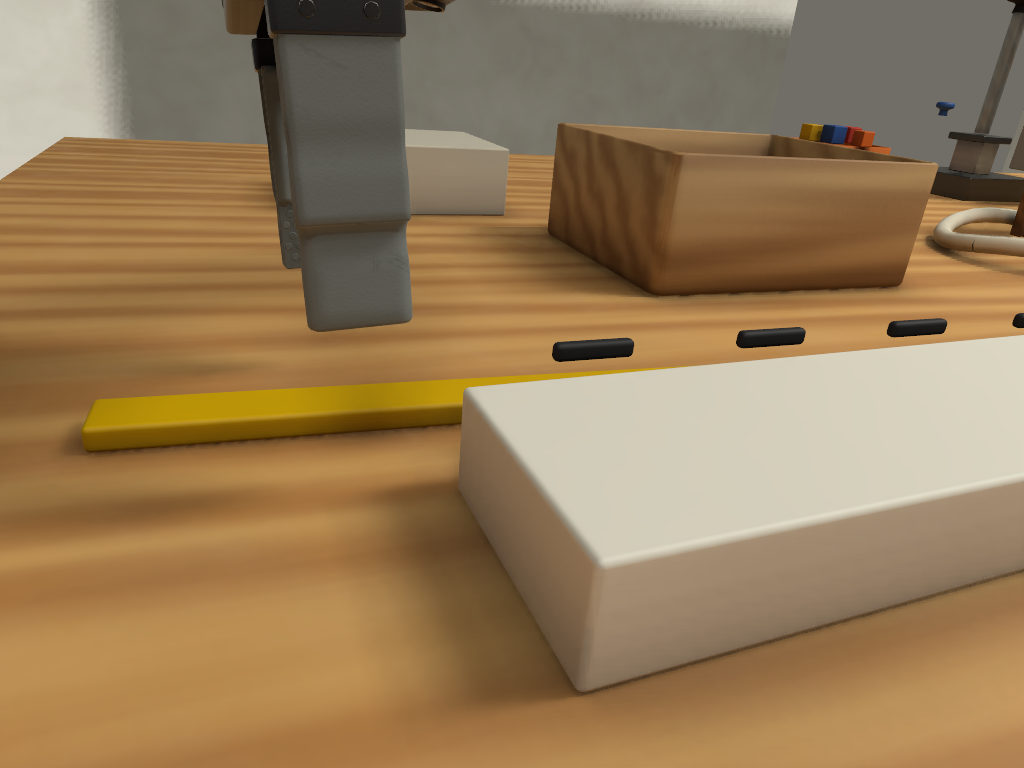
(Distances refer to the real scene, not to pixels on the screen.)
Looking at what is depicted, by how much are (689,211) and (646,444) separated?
284 mm

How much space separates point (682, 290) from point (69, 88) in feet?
16.41

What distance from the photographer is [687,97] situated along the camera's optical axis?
5699 millimetres

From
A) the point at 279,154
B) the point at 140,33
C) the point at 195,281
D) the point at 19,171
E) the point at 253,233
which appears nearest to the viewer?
the point at 279,154

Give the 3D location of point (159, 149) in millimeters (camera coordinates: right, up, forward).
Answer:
(-432, 288, 875)

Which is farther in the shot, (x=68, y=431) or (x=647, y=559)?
(x=68, y=431)

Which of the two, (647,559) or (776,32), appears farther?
(776,32)

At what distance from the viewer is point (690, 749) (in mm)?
153

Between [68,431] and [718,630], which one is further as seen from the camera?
[68,431]

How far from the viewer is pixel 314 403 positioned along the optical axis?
0.869ft

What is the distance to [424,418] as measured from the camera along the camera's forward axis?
10.74 inches

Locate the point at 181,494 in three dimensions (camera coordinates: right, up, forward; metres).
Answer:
(-0.103, -0.035, 0.223)

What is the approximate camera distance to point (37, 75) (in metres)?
4.19

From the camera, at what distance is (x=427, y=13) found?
4784mm

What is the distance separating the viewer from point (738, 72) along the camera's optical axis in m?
5.77

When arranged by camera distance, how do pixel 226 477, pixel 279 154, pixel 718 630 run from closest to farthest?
pixel 718 630 < pixel 226 477 < pixel 279 154

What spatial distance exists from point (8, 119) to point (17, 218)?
4.77 metres

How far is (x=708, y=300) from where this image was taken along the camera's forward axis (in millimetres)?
465

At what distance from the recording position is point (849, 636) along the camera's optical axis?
0.19 meters

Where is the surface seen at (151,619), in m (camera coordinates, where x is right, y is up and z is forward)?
(-0.088, -0.058, 0.175)

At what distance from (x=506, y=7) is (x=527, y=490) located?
5.45 meters

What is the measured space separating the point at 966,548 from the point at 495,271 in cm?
34.2

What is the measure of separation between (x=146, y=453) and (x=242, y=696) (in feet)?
0.39
